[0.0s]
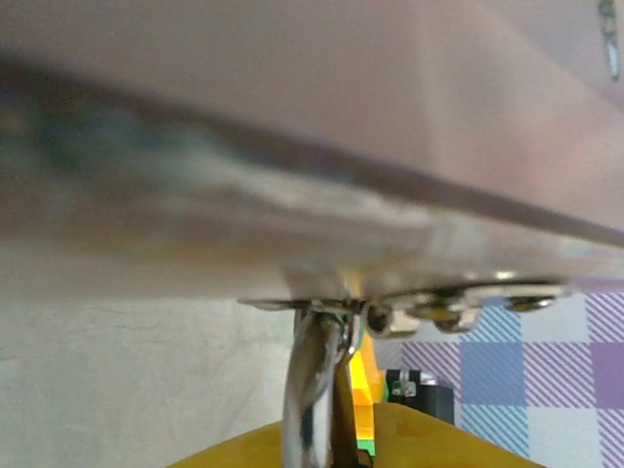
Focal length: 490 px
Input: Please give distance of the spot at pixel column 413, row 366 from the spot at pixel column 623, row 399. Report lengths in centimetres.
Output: 27.9cm.
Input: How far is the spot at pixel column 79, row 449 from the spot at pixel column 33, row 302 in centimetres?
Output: 4.9cm.
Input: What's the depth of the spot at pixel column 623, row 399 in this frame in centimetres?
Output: 61.3cm.
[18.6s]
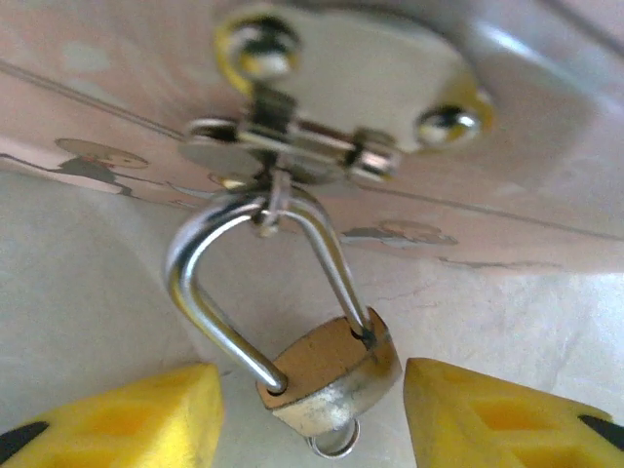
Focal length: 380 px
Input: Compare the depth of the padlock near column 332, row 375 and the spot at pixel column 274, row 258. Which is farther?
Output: The spot at pixel column 274, row 258.
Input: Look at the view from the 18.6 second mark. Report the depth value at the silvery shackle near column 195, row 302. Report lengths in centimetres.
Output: 6.0cm.
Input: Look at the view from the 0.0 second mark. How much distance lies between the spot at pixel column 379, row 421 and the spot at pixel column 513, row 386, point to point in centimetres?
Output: 67.1cm.
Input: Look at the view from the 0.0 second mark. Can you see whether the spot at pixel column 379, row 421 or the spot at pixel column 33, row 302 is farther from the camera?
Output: The spot at pixel column 33, row 302.
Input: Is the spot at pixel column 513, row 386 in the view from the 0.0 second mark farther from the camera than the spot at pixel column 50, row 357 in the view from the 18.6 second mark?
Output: Yes.
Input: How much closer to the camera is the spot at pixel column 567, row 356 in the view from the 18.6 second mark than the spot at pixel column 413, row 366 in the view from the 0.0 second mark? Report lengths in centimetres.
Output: 56.3cm.
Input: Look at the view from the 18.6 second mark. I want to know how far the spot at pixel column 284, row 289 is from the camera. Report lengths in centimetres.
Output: 10.6cm.
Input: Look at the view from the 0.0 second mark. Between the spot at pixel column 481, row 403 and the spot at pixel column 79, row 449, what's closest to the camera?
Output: The spot at pixel column 79, row 449.
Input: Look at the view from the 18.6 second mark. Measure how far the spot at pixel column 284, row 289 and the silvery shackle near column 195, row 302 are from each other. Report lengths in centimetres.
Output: 4.7cm.
